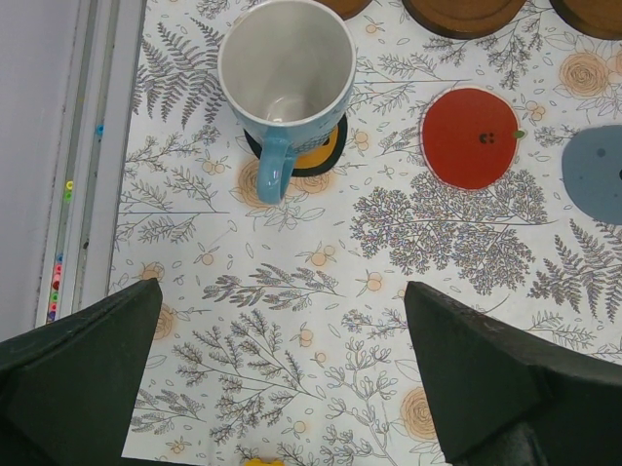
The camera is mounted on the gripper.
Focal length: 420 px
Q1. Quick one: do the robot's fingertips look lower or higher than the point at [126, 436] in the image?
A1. higher

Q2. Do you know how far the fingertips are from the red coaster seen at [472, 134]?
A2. 0.267 metres

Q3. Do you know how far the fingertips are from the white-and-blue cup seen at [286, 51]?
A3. 0.212 metres

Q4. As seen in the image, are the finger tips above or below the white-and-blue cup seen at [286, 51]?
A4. below

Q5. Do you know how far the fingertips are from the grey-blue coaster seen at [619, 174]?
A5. 0.331 metres

